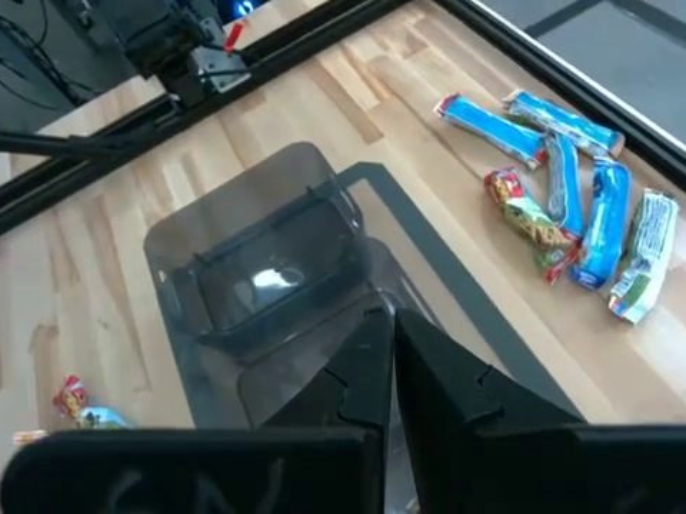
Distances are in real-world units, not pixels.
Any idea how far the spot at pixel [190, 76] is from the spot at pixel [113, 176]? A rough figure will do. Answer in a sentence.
Between the spot at pixel [190, 76] and the spot at pixel [113, 176], the distance is 18 centimetres.
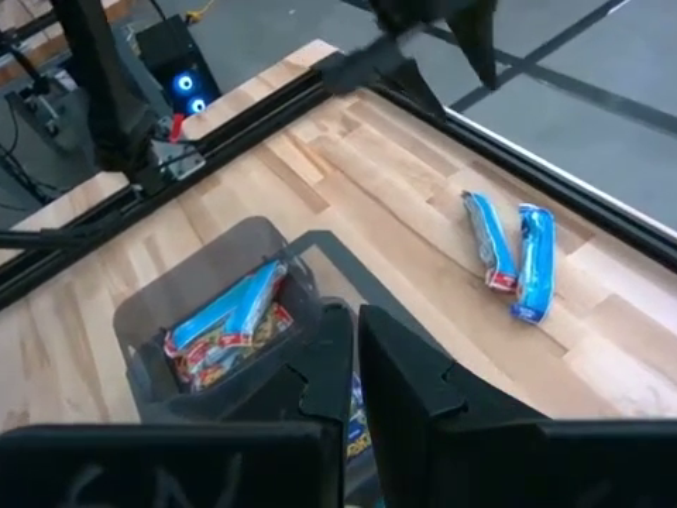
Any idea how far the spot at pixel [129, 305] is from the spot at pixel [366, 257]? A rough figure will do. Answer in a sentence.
Between the spot at pixel [129, 305] and the spot at pixel [366, 257], the distance is 27 centimetres.
